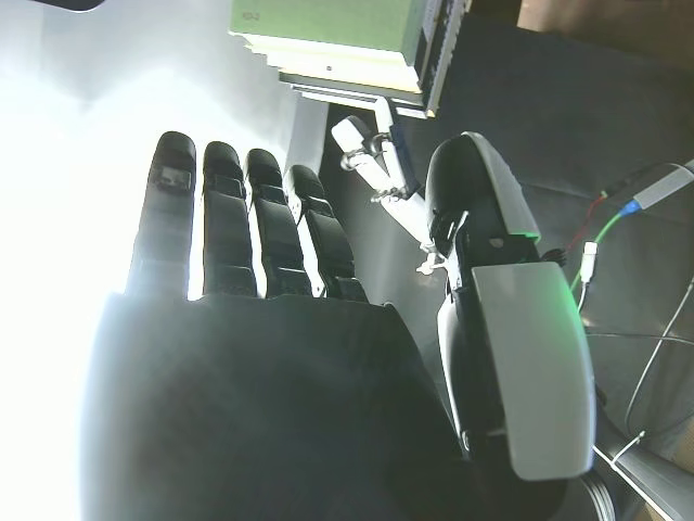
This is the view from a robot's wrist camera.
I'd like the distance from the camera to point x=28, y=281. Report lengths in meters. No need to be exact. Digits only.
0.36

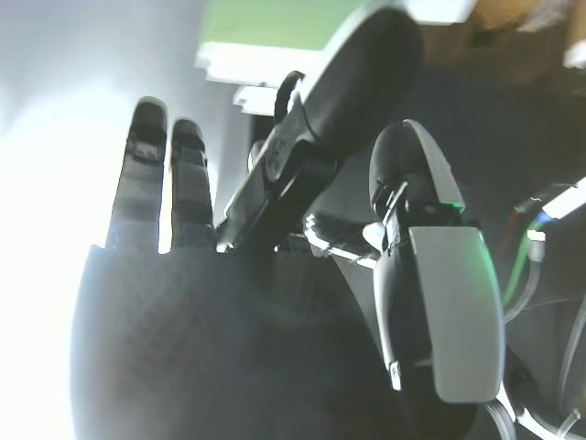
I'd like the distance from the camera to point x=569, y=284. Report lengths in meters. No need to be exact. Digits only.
0.80

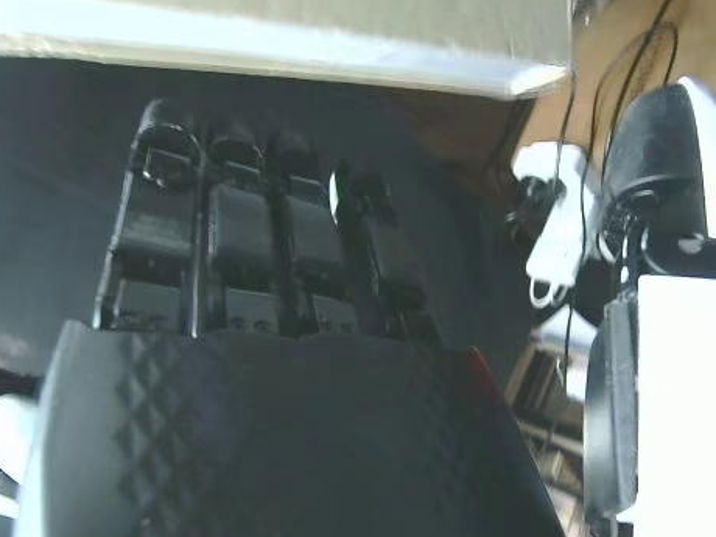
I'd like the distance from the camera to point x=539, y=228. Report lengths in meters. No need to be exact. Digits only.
0.72

